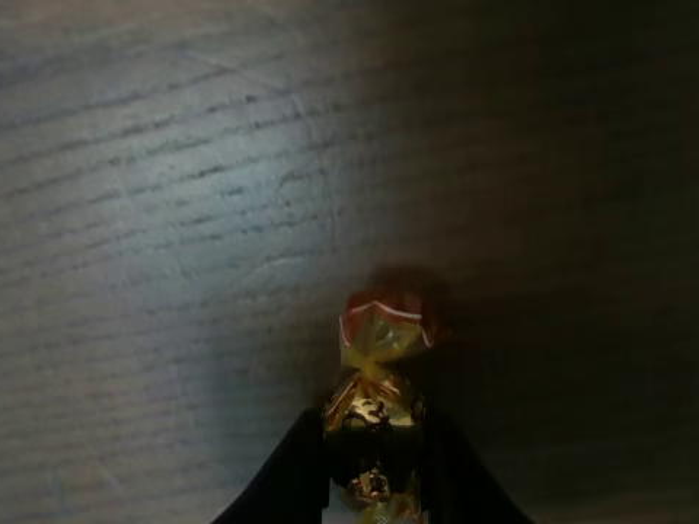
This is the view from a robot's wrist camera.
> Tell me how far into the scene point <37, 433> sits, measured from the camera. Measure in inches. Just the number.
4.2
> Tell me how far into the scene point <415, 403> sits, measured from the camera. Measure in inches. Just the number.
3.4
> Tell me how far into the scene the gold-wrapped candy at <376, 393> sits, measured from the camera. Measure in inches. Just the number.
3.3
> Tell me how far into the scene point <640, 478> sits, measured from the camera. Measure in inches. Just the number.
4.0
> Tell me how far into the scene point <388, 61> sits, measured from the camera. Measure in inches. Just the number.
3.3
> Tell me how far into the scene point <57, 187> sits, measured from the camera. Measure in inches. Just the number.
3.6
